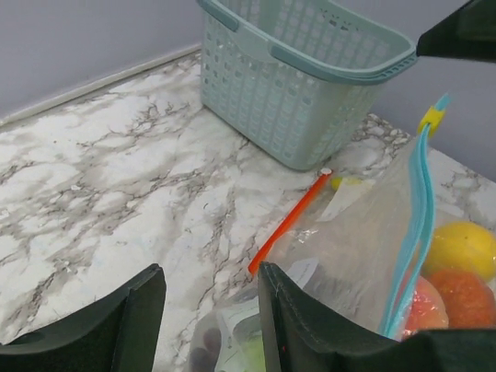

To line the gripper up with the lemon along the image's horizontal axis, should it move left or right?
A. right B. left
A.
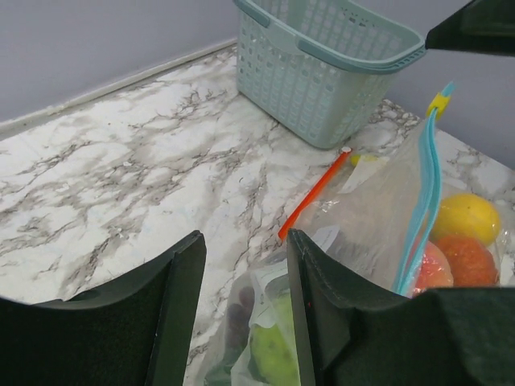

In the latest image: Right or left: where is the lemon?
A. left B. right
B.
